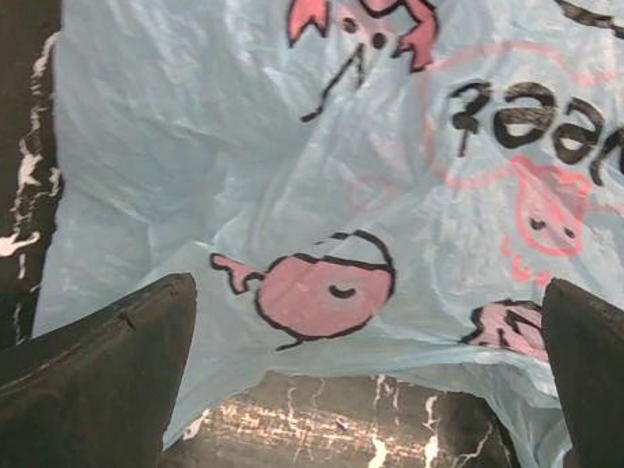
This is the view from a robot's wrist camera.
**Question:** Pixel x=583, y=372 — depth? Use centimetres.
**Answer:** 11.7 cm

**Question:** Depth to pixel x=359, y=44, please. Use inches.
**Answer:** 7.8 in

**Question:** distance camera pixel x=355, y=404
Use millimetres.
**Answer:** 336 mm

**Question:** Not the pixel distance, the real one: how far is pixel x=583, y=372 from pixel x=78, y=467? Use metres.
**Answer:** 0.095 m

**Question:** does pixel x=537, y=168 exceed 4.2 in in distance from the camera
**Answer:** yep

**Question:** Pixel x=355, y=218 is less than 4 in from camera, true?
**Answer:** nope

